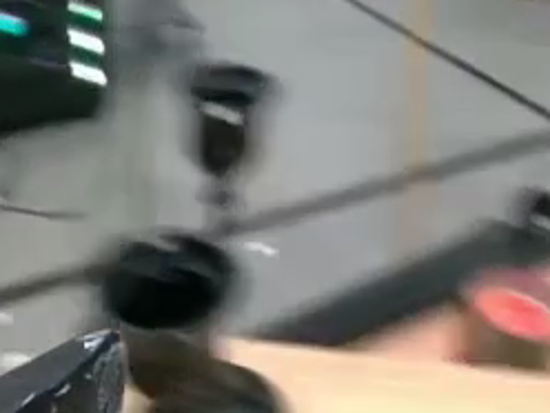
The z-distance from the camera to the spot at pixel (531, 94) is 3.12 m.
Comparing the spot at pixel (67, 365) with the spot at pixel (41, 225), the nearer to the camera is the spot at pixel (67, 365).
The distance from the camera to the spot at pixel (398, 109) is 2.90 m.
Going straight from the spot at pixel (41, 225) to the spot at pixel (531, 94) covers 2.14 m.
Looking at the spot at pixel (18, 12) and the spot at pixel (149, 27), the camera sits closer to the spot at pixel (18, 12).
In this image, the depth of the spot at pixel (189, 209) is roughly 2.21 m.
